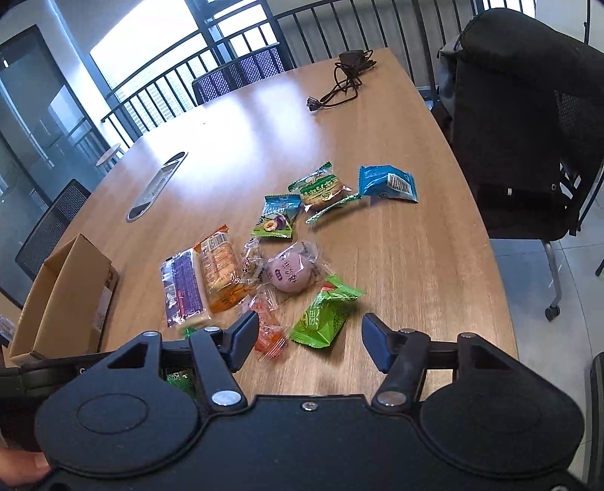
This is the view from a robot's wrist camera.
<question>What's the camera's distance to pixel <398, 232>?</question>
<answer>26 centimeters, roughly.</answer>
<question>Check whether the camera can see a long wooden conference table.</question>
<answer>yes</answer>
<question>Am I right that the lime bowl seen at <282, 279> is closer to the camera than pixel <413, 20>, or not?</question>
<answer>I can't spot any lime bowl.</answer>
